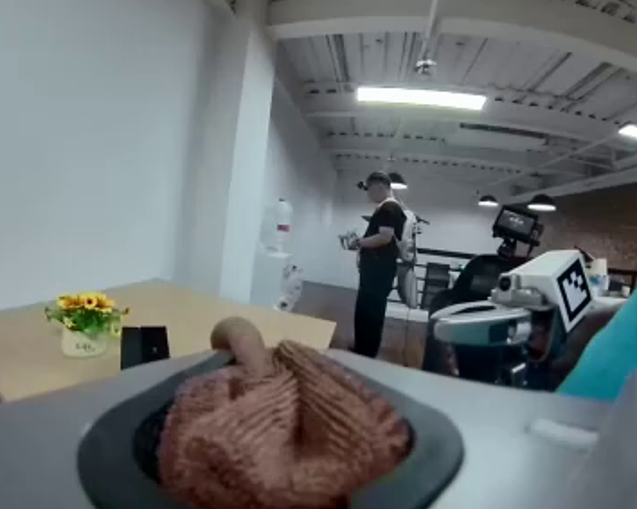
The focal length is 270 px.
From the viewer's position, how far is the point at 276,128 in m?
2.707

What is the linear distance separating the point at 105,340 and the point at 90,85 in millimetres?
947

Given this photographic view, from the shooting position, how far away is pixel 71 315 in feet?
1.615

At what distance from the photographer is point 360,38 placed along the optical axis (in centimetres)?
211.1

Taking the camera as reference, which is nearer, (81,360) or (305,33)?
(81,360)

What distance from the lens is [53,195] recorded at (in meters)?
0.656

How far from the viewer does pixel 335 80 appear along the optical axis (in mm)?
2909

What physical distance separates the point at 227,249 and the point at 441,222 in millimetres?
4403

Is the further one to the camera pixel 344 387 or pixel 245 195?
pixel 245 195

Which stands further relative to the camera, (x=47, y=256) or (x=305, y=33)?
(x=305, y=33)

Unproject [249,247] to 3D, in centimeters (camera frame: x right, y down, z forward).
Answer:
(-49.4, -4.7, 191.8)

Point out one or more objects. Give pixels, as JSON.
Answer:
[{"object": "cloth", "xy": [278, 421]}]

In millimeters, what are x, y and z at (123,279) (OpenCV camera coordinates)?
(-908, 144, 1078)

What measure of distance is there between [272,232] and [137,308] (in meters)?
1.496

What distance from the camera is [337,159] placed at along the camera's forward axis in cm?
507.5

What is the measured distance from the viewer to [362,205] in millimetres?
5103

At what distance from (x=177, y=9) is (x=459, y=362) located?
5.915 feet

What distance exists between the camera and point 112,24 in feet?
2.184
